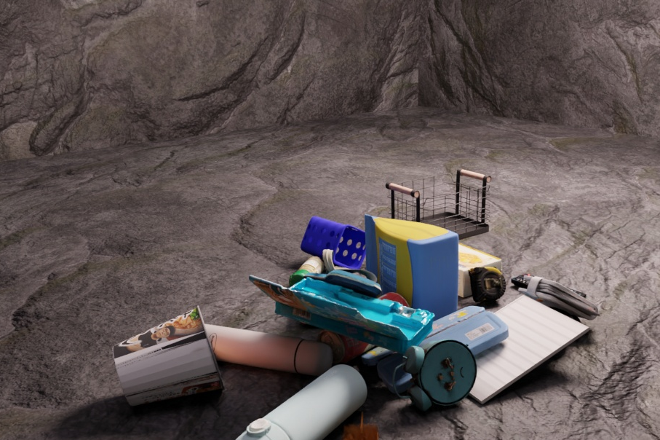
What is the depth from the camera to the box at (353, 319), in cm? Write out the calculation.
Edge pixels: (249, 277), (431, 329)
True size parallel to the image plane: about 27.1 cm
Apparent size = sqrt((431 - 249)^2 + (329 - 277)^2) = 189 px
Focal length: about 670 px
Distance = focal length * true size / apparent size = 670 * 27.1 / 189 = 96.1 cm
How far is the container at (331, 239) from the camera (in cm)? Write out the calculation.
Edge pixels: (303, 237), (365, 254)
True size parallel to the image plane: about 13.5 cm
Apparent size = sqrt((365 - 303)^2 + (254 - 237)^2) = 64 px
Distance = focal length * true size / apparent size = 670 * 13.5 / 64 = 141.3 cm
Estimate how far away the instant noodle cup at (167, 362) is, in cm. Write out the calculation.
Edge pixels: (118, 377), (212, 347)
True size parallel to the image plane: about 13.6 cm
Apparent size = sqrt((212 - 118)^2 + (377 - 347)^2) = 99 px
Distance = focal length * true size / apparent size = 670 * 13.6 / 99 = 92.0 cm
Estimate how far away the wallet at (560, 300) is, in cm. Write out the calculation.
Edge pixels: (512, 277), (598, 315)
True size parallel to the image plane: about 15.9 cm
Apparent size = sqrt((598 - 512)^2 + (315 - 277)^2) = 94 px
Distance = focal length * true size / apparent size = 670 * 15.9 / 94 = 113.3 cm
